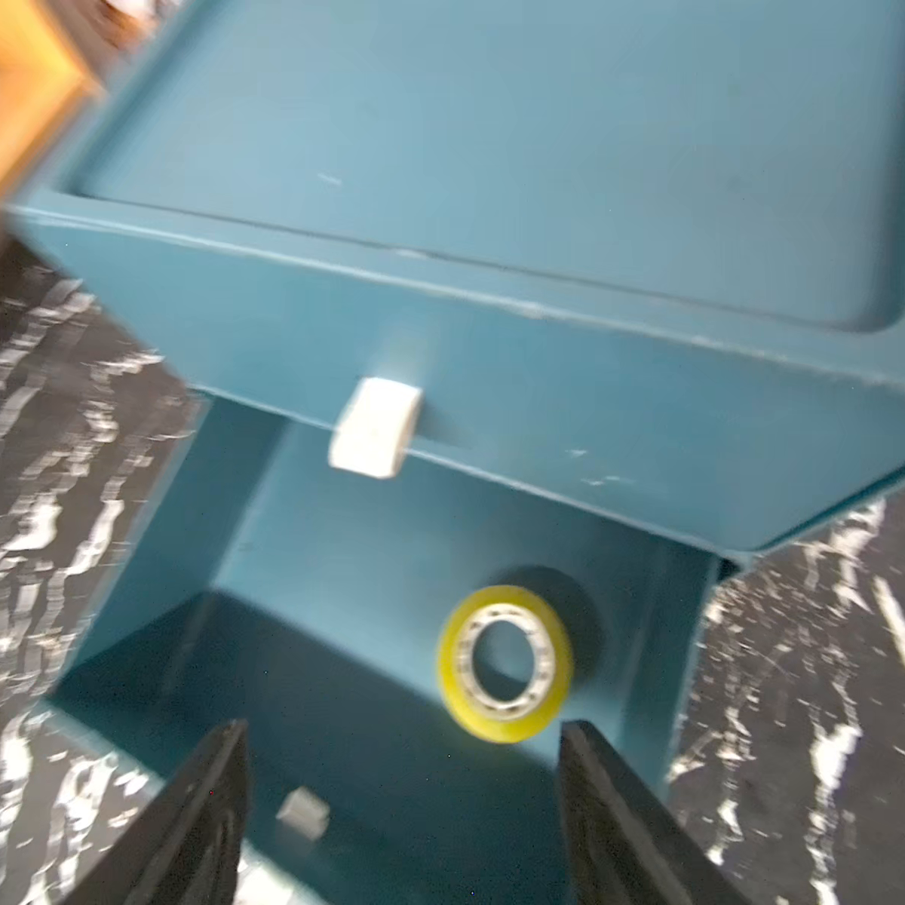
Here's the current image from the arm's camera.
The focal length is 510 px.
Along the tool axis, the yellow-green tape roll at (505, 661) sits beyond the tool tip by 3.1 inches.
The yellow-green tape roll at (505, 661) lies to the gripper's right.
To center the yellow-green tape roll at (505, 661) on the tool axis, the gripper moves 1.5 inches right and 2.5 inches down.
